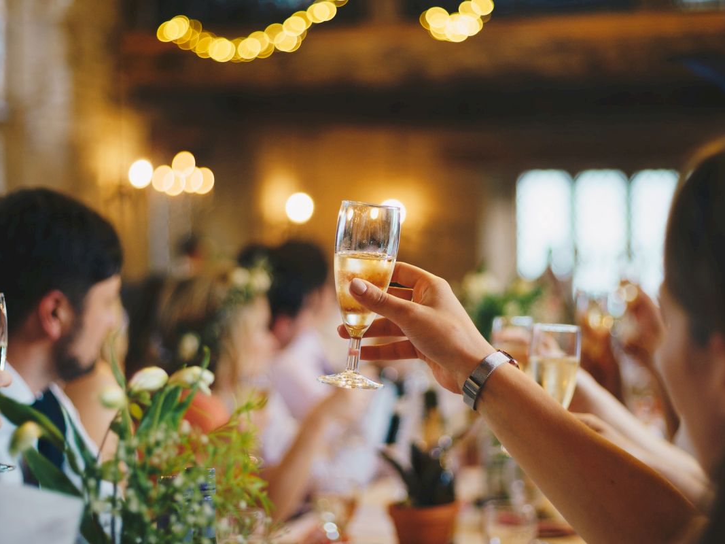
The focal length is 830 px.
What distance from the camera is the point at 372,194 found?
10.6 metres

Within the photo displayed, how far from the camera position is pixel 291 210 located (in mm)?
10271

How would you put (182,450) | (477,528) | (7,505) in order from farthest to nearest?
(477,528) → (182,450) → (7,505)

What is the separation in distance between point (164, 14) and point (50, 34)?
1.82 meters

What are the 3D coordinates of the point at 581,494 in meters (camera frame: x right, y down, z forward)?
(0.30, 0.31, 1.15)

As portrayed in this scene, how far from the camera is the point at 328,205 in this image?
10628 millimetres

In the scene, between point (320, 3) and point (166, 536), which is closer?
point (166, 536)

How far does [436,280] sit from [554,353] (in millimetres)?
465

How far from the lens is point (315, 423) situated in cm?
250

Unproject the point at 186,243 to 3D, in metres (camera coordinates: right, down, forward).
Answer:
(-1.77, -0.29, 8.39)

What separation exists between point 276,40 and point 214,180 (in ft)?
9.07

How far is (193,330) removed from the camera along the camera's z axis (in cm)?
303

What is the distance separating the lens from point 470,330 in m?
1.26

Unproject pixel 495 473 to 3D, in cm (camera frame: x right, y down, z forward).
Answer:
(41, 62, 258)

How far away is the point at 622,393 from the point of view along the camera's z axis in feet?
8.60

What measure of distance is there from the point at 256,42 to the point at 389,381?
18.3 feet

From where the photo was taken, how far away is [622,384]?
2.60 m

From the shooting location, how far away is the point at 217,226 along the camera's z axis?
10590 mm

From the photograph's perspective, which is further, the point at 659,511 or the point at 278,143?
the point at 278,143

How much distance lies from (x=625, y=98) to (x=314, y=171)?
12.6ft

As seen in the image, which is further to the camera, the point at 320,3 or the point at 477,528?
the point at 320,3

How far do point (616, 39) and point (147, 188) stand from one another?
17.0 feet

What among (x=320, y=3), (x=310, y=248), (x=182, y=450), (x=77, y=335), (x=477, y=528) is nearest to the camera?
(x=182, y=450)
